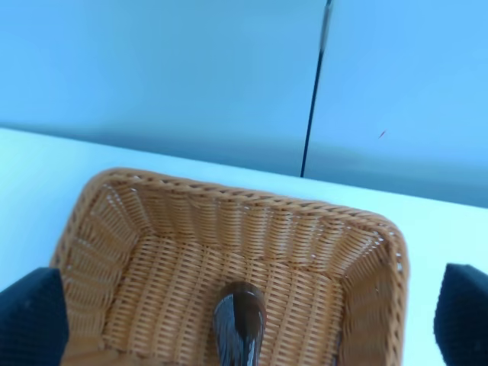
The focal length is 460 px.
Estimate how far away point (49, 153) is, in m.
0.56
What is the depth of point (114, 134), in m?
0.56
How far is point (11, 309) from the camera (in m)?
0.09
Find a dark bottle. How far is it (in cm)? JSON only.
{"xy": [239, 313], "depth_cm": 38.4}
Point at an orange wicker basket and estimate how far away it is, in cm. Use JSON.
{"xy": [151, 244], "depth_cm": 48.2}
